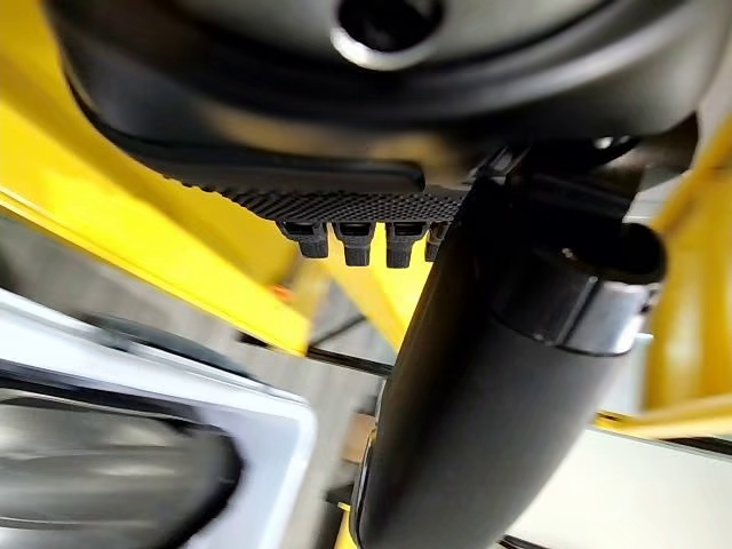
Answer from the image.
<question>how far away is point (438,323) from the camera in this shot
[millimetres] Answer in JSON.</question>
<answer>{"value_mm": 61}</answer>
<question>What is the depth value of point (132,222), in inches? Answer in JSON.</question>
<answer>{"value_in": 18}</answer>
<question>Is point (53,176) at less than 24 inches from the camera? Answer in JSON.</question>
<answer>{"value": true}</answer>
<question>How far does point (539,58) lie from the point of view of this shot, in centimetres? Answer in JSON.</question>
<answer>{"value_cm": 4}</answer>
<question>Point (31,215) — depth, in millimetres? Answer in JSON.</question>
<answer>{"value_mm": 356}</answer>
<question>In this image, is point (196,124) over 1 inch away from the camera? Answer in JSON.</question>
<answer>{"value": true}</answer>
